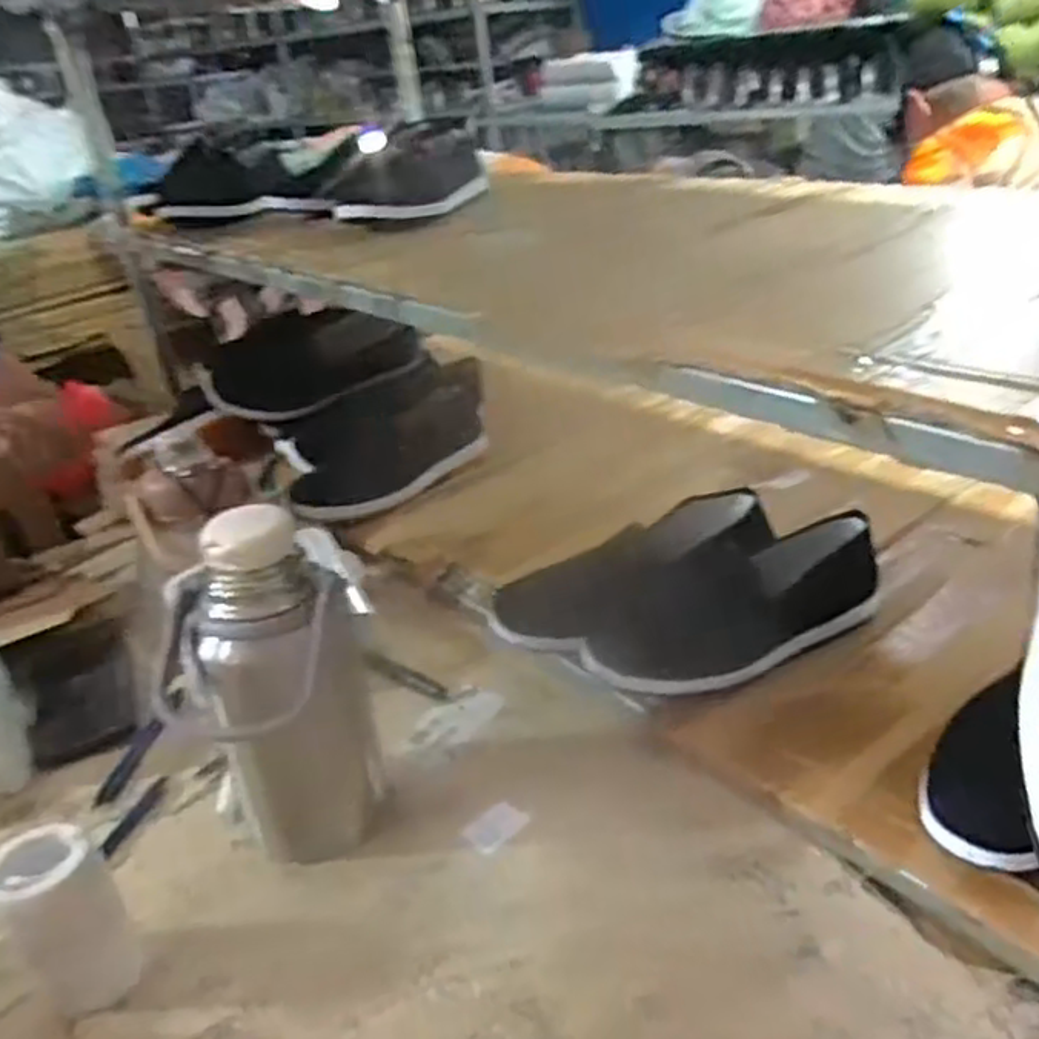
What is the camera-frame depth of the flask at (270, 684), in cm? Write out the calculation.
Edges: (245, 504), (281, 862)
Real span across the view ≈ 22.2 cm
Apparent span = √((281 − 245)² + (862 − 504)²) = 360 px
Focal length ≈ 940 px
Distance from the camera = focal length × real span / apparent span = 940 × 22.2 / 360 = 58.0 cm
